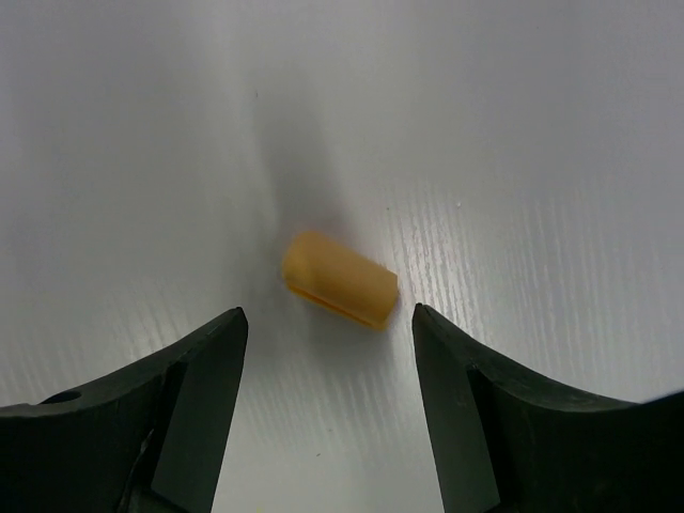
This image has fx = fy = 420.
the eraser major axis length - 4.2 centimetres
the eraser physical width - 2.2 centimetres
